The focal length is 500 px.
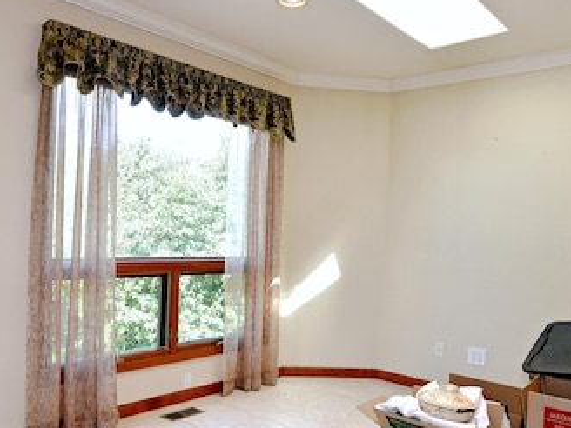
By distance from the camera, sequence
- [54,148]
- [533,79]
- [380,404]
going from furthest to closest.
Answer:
[533,79]
[54,148]
[380,404]

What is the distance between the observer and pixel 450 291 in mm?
4121

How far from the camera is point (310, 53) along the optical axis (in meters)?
3.88

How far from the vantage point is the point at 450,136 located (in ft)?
13.8

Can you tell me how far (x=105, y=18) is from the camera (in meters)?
3.07

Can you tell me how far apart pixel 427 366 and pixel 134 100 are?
3.07m

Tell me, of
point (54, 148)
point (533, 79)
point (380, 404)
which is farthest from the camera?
point (533, 79)

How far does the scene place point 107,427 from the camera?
2866 millimetres

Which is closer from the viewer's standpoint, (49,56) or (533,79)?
(49,56)

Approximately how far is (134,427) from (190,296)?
3.26 feet

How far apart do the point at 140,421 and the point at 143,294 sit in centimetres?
83

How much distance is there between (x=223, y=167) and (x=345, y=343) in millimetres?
1880

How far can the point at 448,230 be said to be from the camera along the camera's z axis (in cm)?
417

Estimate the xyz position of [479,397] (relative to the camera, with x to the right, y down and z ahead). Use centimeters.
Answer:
(87, 83, 231)

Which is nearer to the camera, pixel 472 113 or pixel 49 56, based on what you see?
pixel 49 56

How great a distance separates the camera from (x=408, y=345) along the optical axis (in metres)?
4.29

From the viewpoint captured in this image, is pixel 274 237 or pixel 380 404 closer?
pixel 380 404

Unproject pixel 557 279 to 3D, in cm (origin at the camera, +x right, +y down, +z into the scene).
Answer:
(189, 47, 366)

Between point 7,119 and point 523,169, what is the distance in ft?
11.3

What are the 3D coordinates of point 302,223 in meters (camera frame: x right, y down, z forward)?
(0.13, 0.09, 4.39)

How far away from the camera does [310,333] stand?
4.37 metres

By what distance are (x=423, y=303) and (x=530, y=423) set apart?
6.98 ft

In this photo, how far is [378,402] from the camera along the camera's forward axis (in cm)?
241
